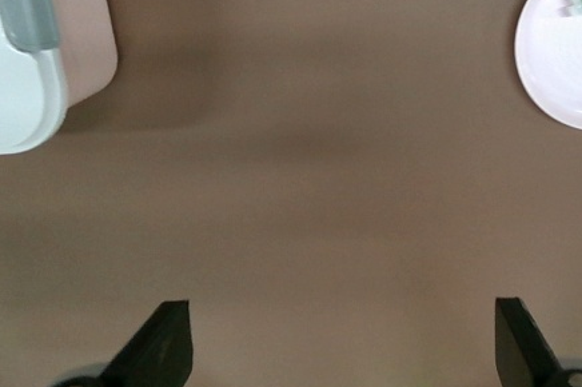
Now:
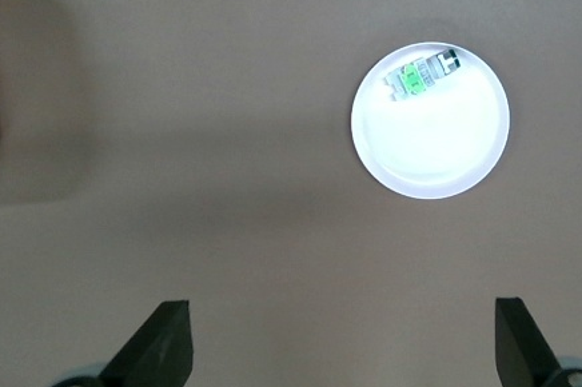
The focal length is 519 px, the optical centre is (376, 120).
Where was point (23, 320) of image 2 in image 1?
[154, 246]
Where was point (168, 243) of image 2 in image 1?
[301, 173]
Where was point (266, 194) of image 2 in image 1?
[409, 122]
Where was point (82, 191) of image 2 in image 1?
[208, 116]
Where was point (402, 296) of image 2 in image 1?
[555, 237]
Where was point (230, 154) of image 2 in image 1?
[370, 77]
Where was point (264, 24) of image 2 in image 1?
out of view
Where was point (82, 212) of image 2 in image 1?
[209, 139]
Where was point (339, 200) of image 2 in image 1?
[492, 131]
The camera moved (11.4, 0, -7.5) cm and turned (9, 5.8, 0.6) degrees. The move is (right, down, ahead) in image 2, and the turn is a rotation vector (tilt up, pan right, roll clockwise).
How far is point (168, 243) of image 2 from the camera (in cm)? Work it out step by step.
Same point in image 1: (301, 173)
Lens distortion: small
With the camera's turn undone = (301, 173) rotated by (-9, -5.8, -0.6) degrees = (244, 261)
Parallax in x = 244 − 168 = 76 px
Pixels from centre = 244 − 376 = -132 px
Depth = (focal length × move right − pixels from centre × move ahead) ÷ parallax = (519 × 11.4 − (-132) × (-7.5)) ÷ 76 = (5916.6 − 990) ÷ 76 = 4926.6 ÷ 76 = 64.8 cm
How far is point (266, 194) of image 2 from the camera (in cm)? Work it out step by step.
Same point in image 1: (409, 122)
Lens distortion: small
With the camera's turn undone = (409, 122) rotated by (-9, -5.8, -0.6) degrees = (357, 204)
Parallax in x = 357 − 266 = 91 px
Pixels from centre = 357 − 376 = -19 px
Depth = (focal length × move right − pixels from centre × move ahead) ÷ parallax = (519 × 11.4 − (-19) × (-7.5)) ÷ 91 = (5916.6 − 142.5) ÷ 91 = 5774.1 ÷ 91 = 63.5 cm
